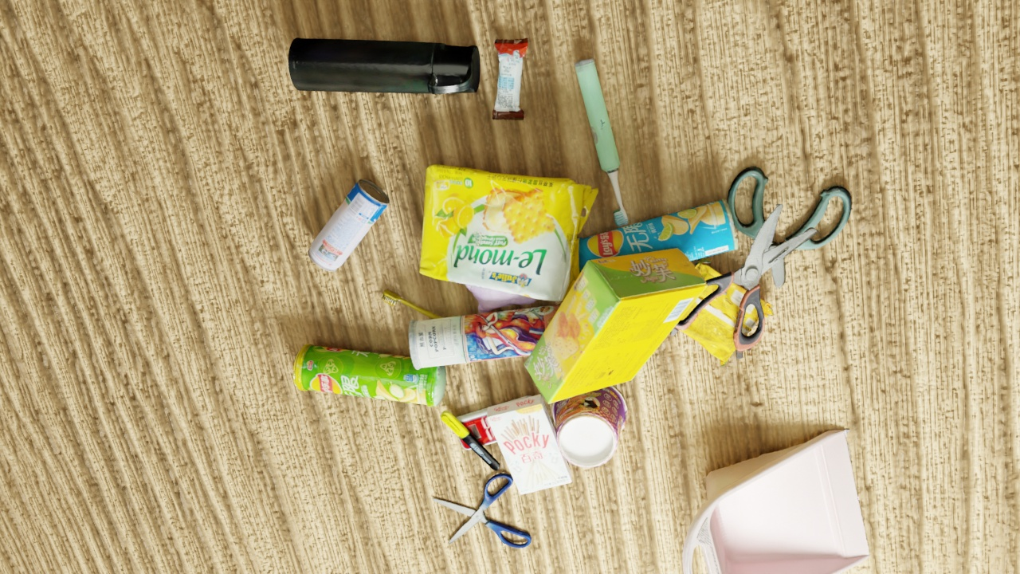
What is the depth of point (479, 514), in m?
1.162
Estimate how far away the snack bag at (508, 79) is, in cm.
96.1
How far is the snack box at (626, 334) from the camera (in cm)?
93.5
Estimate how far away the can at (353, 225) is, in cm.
103.9
